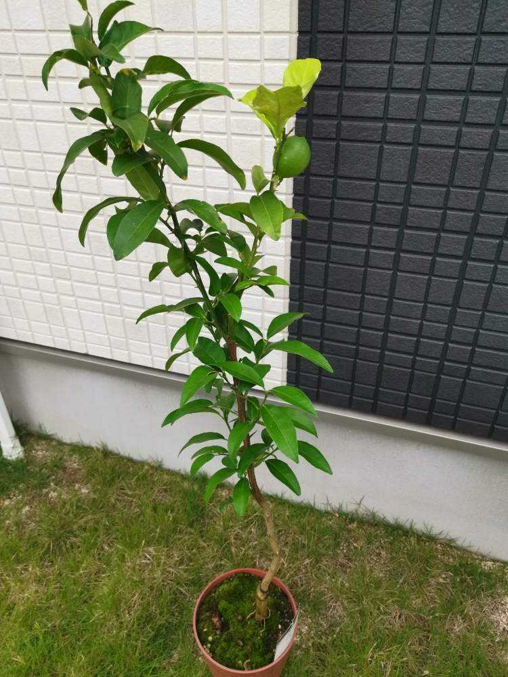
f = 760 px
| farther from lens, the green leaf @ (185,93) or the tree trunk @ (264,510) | The tree trunk |
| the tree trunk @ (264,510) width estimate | 1.5 cm |
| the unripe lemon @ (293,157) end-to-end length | 6.0 cm |
